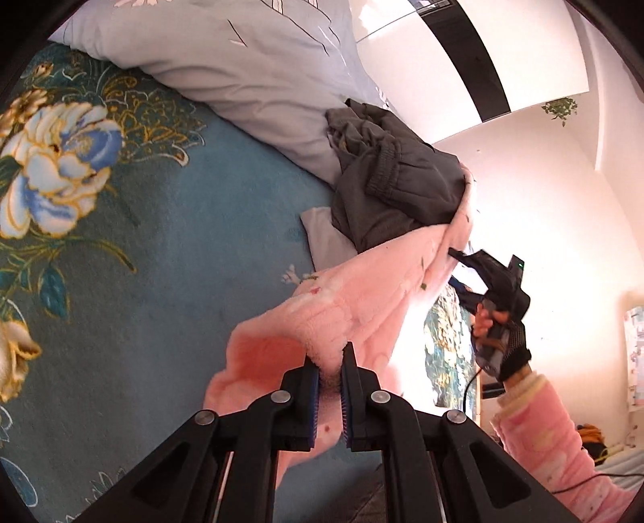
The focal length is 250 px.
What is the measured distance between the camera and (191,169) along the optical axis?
26.9 centimetres

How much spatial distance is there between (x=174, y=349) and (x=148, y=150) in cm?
24.8

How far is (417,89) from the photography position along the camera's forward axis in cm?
123.0

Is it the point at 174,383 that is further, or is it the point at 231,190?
the point at 231,190

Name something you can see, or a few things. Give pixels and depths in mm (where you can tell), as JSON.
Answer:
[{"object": "pale blue pillow", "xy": [242, 64]}, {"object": "teal floral bedspread", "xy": [169, 258], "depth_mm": 232}, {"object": "pink fleece garment", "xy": [354, 298]}]

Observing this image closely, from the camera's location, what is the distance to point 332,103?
0.47m

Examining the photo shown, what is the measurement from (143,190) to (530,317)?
271.6cm

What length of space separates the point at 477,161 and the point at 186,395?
12.126 feet

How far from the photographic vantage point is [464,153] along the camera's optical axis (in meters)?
2.79

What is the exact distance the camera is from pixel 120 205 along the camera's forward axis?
193 mm

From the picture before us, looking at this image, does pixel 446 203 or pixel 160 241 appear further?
pixel 446 203

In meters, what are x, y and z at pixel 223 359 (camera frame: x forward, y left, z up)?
(0.251, 0.115, -0.087)

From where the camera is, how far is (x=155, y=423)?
0.17m

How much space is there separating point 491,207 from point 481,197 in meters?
0.20

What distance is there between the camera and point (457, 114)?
1357 mm

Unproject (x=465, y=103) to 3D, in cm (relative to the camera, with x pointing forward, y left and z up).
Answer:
(124.5, -103.2, 131.4)

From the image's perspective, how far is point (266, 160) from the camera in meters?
0.38

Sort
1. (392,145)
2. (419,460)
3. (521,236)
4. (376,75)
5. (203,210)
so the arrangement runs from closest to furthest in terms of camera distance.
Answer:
(419,460)
(203,210)
(392,145)
(376,75)
(521,236)
